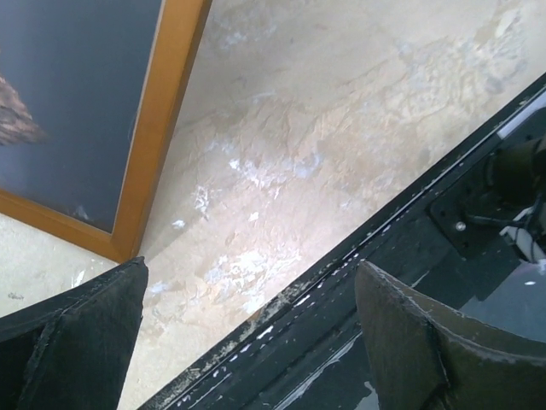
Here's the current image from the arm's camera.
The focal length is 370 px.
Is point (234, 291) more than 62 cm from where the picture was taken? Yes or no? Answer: no
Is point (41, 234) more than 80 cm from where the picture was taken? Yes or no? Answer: no
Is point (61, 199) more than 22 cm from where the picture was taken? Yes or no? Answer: yes
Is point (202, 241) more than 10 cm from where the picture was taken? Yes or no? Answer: yes
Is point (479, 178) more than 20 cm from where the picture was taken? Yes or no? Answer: yes
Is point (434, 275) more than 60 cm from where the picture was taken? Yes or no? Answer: no
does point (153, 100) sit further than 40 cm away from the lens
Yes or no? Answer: no
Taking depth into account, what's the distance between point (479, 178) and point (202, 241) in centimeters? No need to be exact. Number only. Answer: 30
